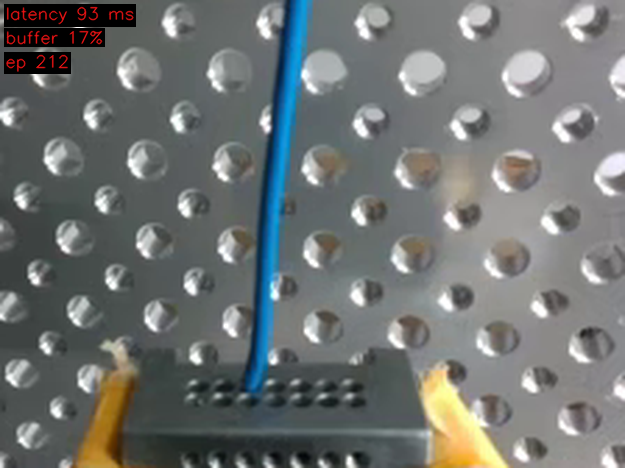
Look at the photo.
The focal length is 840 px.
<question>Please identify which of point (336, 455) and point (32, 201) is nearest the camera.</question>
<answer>point (336, 455)</answer>
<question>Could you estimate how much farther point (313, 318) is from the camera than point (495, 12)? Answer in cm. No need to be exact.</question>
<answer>3</answer>
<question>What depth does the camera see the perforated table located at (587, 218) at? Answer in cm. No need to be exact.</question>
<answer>18</answer>
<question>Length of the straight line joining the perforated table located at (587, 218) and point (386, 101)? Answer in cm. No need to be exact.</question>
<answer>5</answer>
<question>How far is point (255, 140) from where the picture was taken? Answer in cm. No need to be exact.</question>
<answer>18</answer>
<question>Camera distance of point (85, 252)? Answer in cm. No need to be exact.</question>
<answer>20</answer>
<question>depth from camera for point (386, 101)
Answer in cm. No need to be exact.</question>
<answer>18</answer>
